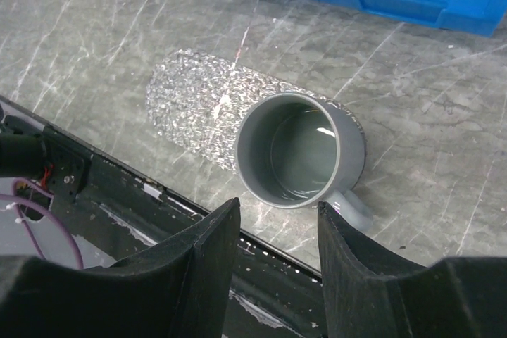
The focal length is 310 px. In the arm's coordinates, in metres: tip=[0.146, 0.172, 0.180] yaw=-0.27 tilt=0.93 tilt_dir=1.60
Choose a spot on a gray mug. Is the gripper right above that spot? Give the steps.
Gray mug: at (301, 147)
Spot straight below the gripper: (323, 193)
Error right in the image ~ -0.045 m
Error up in the image ~ 0.040 m
Image right, in the arm's axes = (cos(yaw), sin(yaw)) = (cos(-0.27), sin(-0.27)) = (0.964, -0.267)
Image up, in the arm's axes = (-sin(yaw), cos(yaw)) = (0.267, 0.964)
Move = error right * image right + error up * image up = -0.045 * (0.964, -0.267) + 0.040 * (0.267, 0.964) = (-0.033, 0.051) m
Target = tip + move = (0.146, 0.172) + (-0.033, 0.051) = (0.113, 0.223) m
Distance to move = sqrt((-0.033)**2 + 0.051**2) = 0.061 m
Lined up (within 0.02 m)? 0.061 >= 0.02, so no
